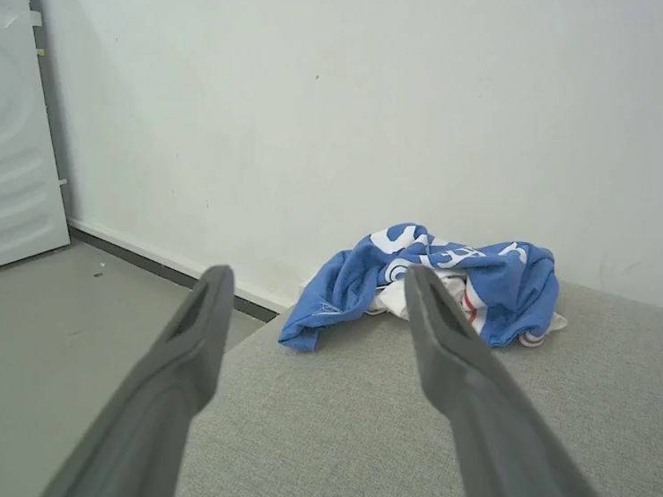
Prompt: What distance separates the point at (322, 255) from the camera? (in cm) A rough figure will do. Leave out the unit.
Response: 97

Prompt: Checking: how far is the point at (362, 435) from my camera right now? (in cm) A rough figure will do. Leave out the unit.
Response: 32

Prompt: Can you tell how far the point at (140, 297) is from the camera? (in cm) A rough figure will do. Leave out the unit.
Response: 125

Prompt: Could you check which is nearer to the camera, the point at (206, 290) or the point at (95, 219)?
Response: point at (206, 290)

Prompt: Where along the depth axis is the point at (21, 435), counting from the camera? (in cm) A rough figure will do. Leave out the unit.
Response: 81

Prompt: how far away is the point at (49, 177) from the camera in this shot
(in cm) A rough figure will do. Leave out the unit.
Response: 133

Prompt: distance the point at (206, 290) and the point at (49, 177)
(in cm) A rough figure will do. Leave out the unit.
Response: 151

